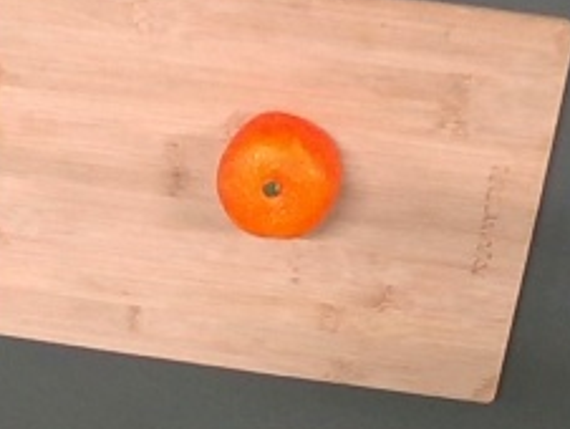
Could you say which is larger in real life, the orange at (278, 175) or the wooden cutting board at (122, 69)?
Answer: the wooden cutting board
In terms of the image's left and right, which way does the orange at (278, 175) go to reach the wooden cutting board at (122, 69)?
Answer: left
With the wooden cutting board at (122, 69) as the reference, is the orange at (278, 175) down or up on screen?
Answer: down
